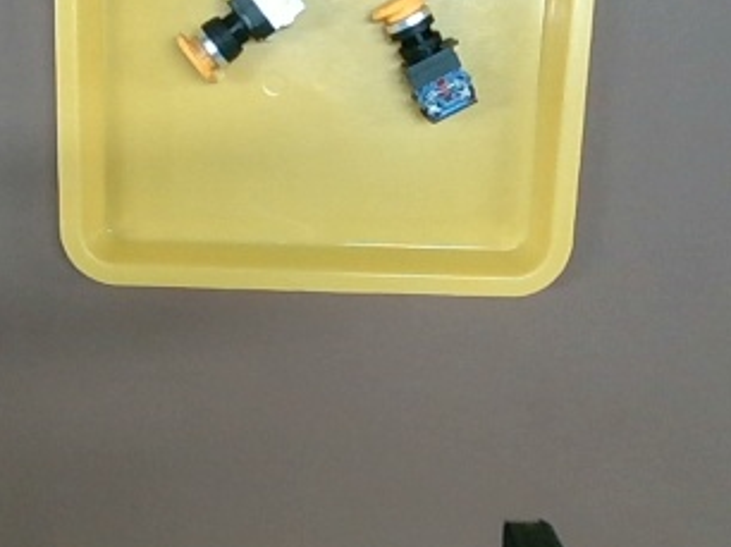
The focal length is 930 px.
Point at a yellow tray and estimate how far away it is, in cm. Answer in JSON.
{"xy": [290, 175], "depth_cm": 61.8}
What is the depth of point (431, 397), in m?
0.646
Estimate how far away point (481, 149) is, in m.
0.612
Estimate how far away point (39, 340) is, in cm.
64.5
